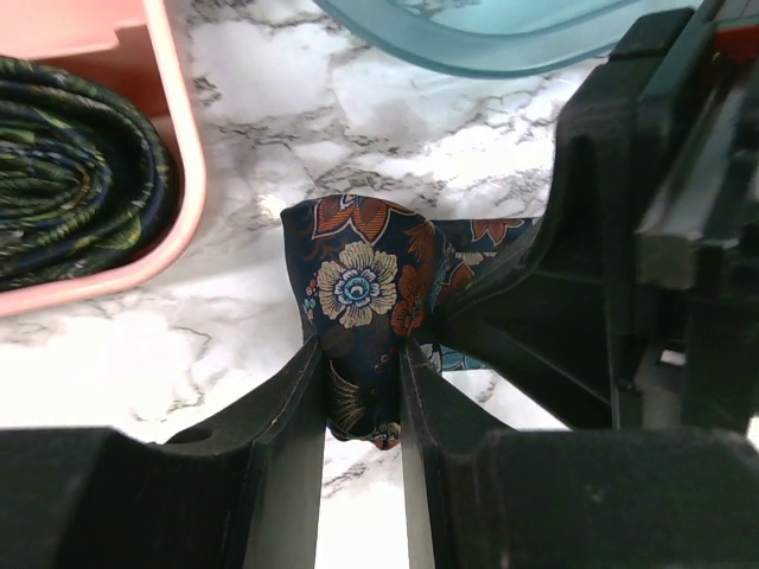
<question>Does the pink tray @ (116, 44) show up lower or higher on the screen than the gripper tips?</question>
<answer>Higher</answer>
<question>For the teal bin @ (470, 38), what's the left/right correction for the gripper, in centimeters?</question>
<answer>Right by 3.2 centimeters</answer>
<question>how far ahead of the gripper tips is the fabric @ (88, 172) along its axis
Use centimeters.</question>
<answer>3.4 centimeters</answer>
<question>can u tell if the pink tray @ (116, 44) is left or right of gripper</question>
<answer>Left</answer>
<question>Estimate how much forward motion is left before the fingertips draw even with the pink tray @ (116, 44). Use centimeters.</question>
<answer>4.8 centimeters</answer>
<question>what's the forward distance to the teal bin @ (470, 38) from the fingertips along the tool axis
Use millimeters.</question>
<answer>60 millimeters</answer>
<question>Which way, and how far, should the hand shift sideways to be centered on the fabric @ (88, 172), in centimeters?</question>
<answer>Left by 8.2 centimeters</answer>
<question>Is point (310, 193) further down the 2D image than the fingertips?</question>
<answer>No</answer>
